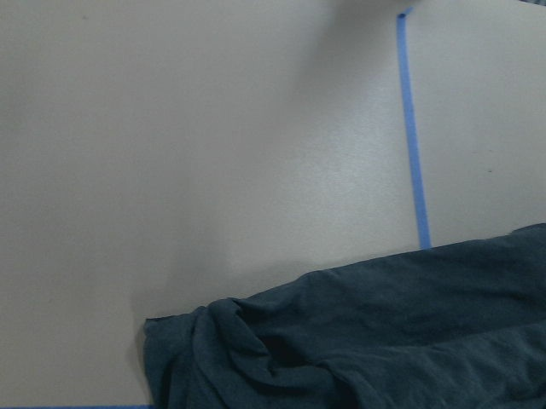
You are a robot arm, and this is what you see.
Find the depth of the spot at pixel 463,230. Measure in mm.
~324 millimetres
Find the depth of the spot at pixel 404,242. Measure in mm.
~309 millimetres
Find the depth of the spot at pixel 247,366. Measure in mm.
~249 millimetres
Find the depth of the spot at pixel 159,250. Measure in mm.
~270 millimetres
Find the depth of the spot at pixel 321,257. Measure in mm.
~291 millimetres
